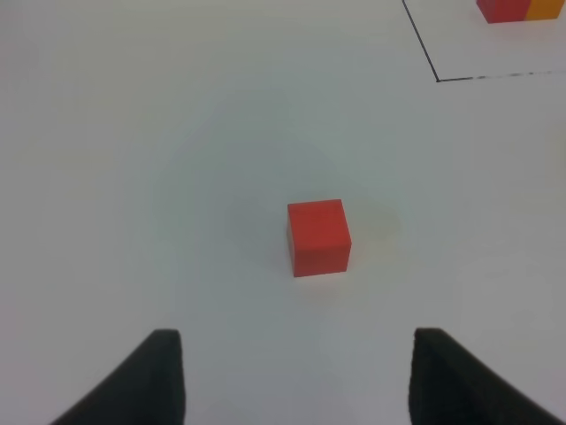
What is the distance between the camera and the point at (x=323, y=312)? Tell me briefly. Answer: The z-distance from the camera to the point at (x=323, y=312) is 36.2 centimeters.
If I'm looking through this camera, how far away is the point at (x=406, y=107)? Tell me briefly. Answer: Looking through the camera, the point at (x=406, y=107) is about 50.0 centimeters away.
Guess how far the point at (x=485, y=259) is from the lens. Tell me briefly. Answer: From where the picture was taken, the point at (x=485, y=259) is about 39.2 centimeters away.
how far apart the point at (x=50, y=112) and the point at (x=406, y=107)
Tell me briefly. Answer: The Euclidean distance from the point at (x=50, y=112) to the point at (x=406, y=107) measures 32.6 centimeters.
